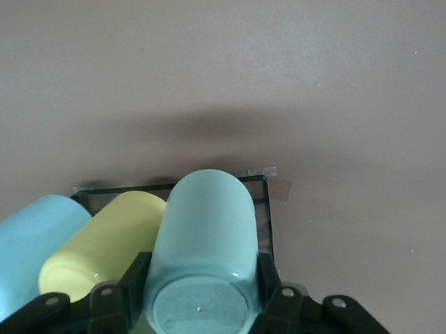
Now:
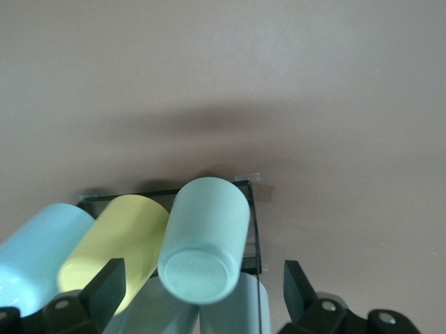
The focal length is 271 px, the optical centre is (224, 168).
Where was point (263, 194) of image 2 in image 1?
[280, 191]
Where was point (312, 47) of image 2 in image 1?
[343, 23]
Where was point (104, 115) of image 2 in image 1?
[104, 97]
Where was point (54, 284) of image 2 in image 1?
[34, 286]
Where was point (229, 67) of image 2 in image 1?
[247, 45]
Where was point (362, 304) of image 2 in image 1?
[385, 319]
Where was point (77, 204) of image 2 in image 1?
[72, 196]
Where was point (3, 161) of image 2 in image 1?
out of view
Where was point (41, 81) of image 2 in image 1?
[34, 56]
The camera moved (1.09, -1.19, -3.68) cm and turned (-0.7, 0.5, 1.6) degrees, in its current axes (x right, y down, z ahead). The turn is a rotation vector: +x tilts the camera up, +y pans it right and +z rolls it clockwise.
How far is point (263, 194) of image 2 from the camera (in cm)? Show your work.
Match in image 1: (280, 191)
Lens distortion: small
Corrected for the turn = (280, 191) rotated by (0.7, -0.5, -1.6) degrees = (278, 186)
Disparity in x = 278 - 263 = 15 px
Pixels from centre = 278 - 224 = 54 px
Depth = (focal length × move right - pixels from centre × move ahead) / disparity = (271 × 1.09 - 54 × (-3.68)) / 15 = (295.39 - (-198.72)) / 15 = 494.11 / 15 = 32.9 cm
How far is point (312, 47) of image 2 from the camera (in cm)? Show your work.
Match in image 1: (343, 23)
Lens distortion: small
Corrected for the turn = (343, 23) rotated by (0.7, -0.5, -1.6) degrees = (337, 16)
Disparity in y = 16 - 47 = -31 px
Pixels from centre = 16 - 168 = -152 px
Depth = (focal length × move down - pixels from centre × move ahead) / disparity = (271 × (-1.19) - (-152) × (-3.68)) / (-31) = (-322.49 - 559.36) / (-31) = -881.85 / (-31) = 28.4 cm
